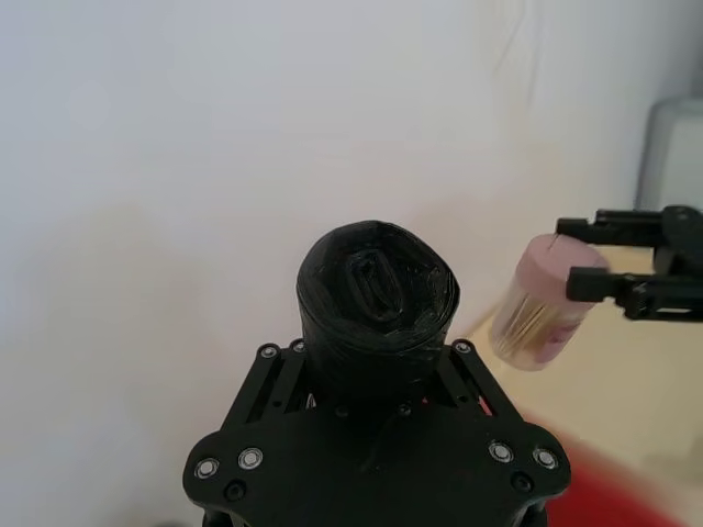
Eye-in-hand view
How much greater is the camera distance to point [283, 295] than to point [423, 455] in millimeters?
200

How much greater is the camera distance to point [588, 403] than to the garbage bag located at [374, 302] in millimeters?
374

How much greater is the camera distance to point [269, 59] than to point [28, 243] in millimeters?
55

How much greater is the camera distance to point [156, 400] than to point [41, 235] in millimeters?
63

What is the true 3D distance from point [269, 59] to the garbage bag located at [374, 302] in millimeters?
190

